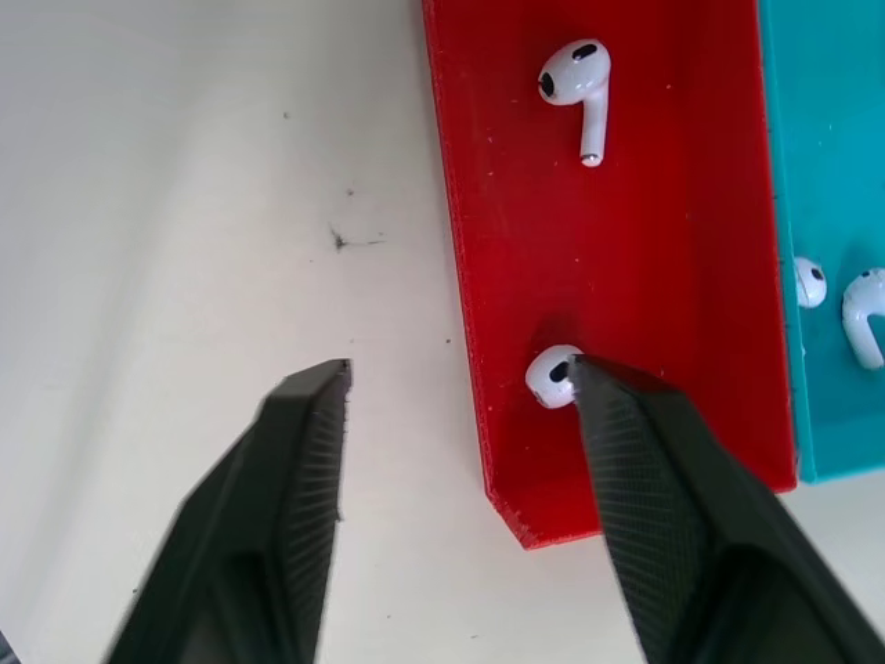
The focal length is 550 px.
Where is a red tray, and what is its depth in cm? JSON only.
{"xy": [542, 263], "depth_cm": 16.1}
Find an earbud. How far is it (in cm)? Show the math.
Pixel: (575, 72)
Edge pixels: (545, 100), (607, 104)
Size in the image = sqrt((607 - 545)**2 + (104 - 100)**2) = 62 px
True size ~ 1.8 cm
Depth = focal length * true size / size in the image = 550 * 1.8 / 62 = 16.0 cm
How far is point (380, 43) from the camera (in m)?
0.159
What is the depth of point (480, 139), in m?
0.156
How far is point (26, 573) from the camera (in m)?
0.153
